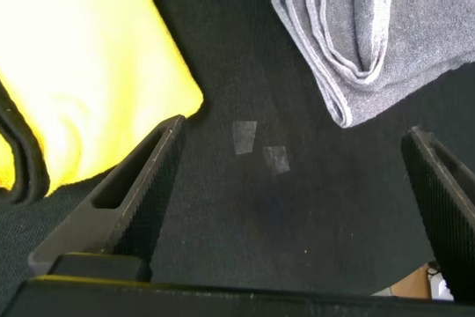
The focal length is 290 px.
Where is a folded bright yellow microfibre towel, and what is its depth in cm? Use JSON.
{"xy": [76, 97], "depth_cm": 16.5}
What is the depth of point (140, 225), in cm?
8.3
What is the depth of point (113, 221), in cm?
7.4
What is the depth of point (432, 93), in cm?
29.6
